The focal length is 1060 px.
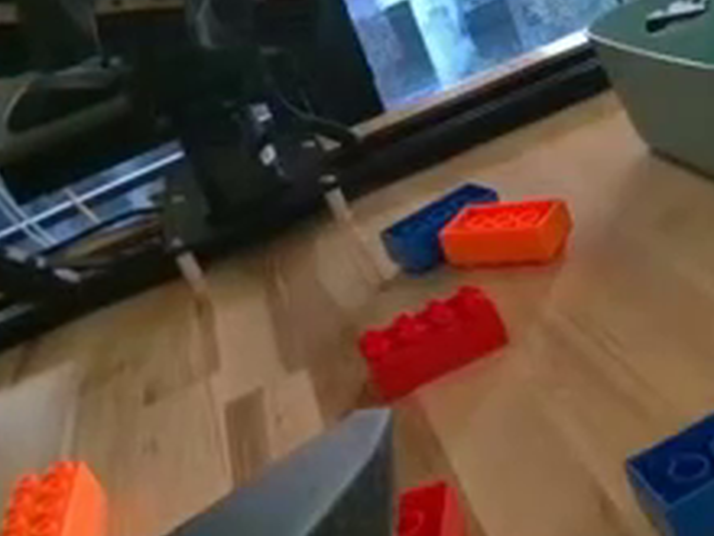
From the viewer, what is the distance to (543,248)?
1.749 ft

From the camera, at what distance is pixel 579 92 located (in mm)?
759

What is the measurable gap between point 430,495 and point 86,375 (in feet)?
1.120

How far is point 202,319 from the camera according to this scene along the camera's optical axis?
2.148 ft

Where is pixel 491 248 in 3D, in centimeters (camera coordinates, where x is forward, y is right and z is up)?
(55.3, 7.3, 1.0)

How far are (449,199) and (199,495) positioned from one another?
9.12 inches

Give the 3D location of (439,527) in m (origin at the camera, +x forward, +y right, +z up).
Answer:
(0.351, 0.029, -0.087)

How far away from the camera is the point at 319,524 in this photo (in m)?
0.080

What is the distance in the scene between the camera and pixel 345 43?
1140 millimetres

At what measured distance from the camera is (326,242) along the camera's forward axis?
69.4 cm

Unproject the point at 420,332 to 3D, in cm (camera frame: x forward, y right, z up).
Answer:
(48.1, 3.1, -2.9)

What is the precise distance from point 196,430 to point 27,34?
0.213 metres

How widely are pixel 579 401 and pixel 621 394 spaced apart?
0.058 ft

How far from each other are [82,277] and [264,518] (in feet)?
2.278

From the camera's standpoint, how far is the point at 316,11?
59.8 centimetres

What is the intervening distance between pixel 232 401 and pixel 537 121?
327 mm

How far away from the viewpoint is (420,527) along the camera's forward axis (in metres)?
0.353

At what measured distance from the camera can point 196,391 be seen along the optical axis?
57.0 centimetres
